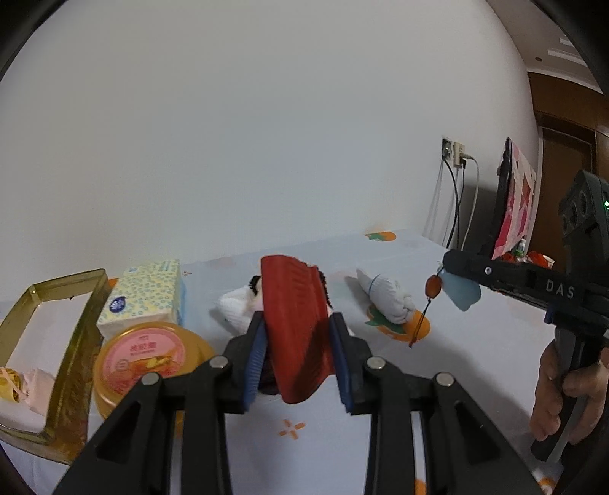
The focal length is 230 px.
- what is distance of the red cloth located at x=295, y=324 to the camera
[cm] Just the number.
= 10.8
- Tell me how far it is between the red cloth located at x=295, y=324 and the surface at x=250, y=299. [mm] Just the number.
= 137
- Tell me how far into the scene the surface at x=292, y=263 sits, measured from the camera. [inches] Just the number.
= 4.6
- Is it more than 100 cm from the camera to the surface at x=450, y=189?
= No.
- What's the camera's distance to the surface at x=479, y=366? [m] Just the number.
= 0.182
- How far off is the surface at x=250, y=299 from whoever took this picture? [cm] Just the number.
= 23.6
